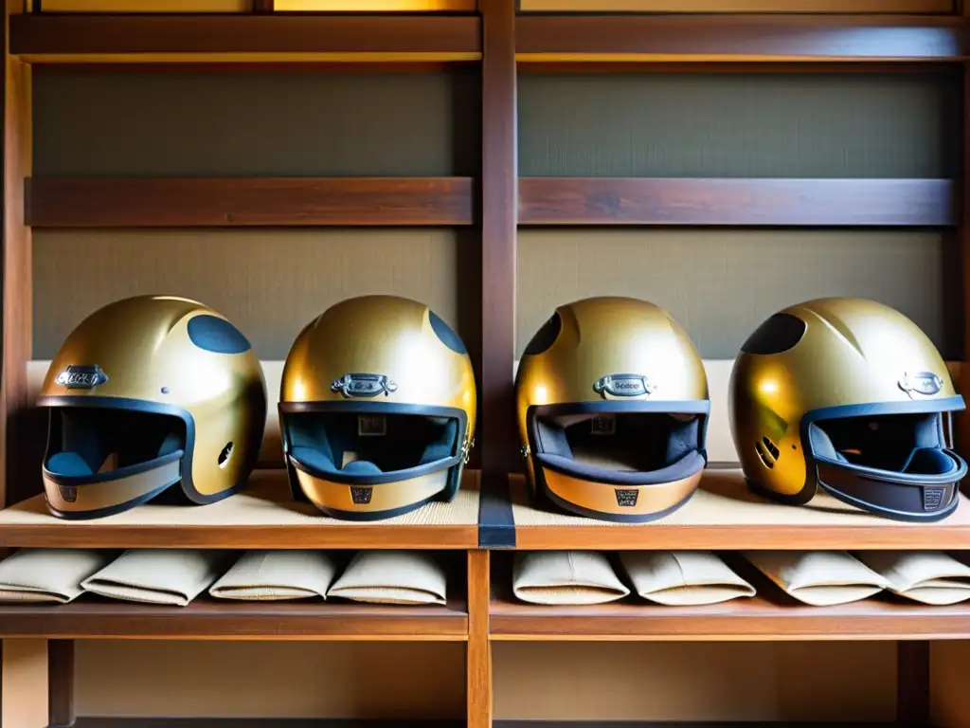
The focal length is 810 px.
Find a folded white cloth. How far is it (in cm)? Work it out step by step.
Location: (159, 575)
Edge pixels: (83, 583), (225, 568)
Apparent span = sqrt((225 - 83)^2 + (583 - 568)^2) = 143 px
Actual span: about 18.0 cm
Depth = focal length * actual span / apparent span = 810 * 18.0 / 143 = 102.0 cm
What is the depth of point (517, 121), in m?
1.322
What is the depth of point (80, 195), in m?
1.301
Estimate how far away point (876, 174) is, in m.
1.327
